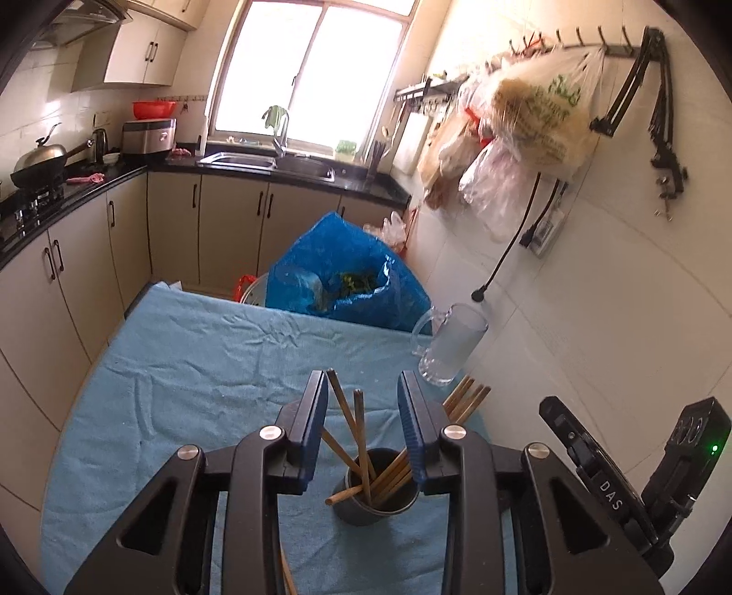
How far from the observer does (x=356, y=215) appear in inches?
55.02

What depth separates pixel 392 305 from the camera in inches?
27.33

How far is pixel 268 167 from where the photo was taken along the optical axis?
129.7 cm

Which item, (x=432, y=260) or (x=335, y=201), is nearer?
(x=432, y=260)

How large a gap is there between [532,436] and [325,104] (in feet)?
6.64

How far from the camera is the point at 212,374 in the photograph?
39.6 centimetres

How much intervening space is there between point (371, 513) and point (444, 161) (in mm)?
930

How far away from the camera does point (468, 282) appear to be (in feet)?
2.63

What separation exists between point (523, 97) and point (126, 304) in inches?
72.22

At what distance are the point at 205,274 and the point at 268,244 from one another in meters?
0.46

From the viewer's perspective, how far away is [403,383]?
4.37 inches

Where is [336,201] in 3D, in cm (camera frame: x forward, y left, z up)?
(134.1, 13.5, 52.5)

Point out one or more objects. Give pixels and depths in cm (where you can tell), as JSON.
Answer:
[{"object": "sink", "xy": [270, 160], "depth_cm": 144.7}, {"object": "wok", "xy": [39, 160]}, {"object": "blue-clothed desk", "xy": [182, 366], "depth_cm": 38.4}, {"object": "dark cup", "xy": [382, 487], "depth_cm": 27.4}, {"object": "clear glass mug", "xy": [451, 343]}, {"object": "blue plastic bag", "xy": [338, 284], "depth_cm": 85.8}]

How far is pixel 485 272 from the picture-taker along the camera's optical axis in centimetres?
73.0

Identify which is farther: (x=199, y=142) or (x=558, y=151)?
(x=199, y=142)

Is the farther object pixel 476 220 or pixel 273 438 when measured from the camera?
pixel 476 220

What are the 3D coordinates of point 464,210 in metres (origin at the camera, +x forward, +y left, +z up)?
(0.869, -0.340, 0.322)

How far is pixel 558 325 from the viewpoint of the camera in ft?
1.53
